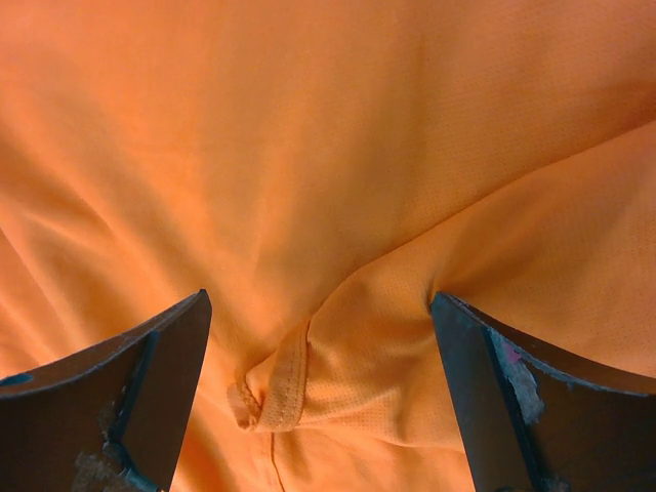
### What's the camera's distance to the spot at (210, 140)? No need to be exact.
Approx. 6 inches

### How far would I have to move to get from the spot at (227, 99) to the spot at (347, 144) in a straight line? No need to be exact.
Approx. 2 inches

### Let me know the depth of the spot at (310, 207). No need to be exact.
Approx. 6 inches

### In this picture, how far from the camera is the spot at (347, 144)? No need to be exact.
Approx. 6 inches

